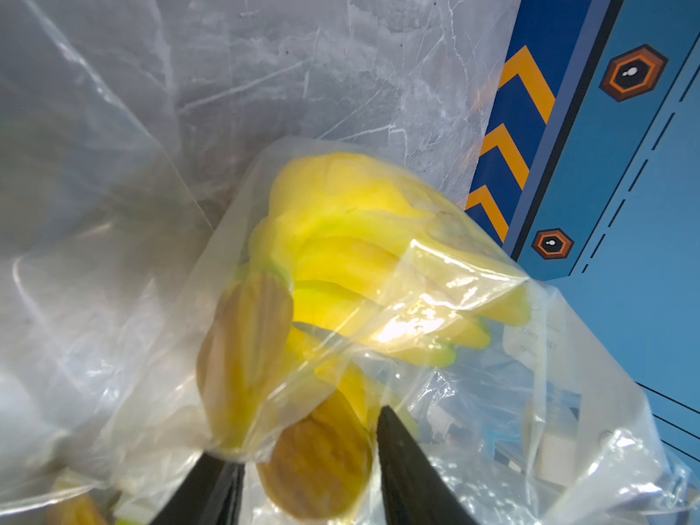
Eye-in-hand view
The surface at <565, 85> sits 37.9 cm from the camera.
The camera is separated from the surface at <387, 43> by 17.8 cm.
In the comparison between the surface at <173, 25> and the surface at <477, 34>, the closer to the camera is the surface at <173, 25>.
Seen from the camera, the surface at <158, 92> lies at a depth of 9.3 cm.
Seen from the camera, the surface at <259, 444> lies at a depth of 7.4 cm.
From the lens, the surface at <107, 431> is about 12.1 cm away.
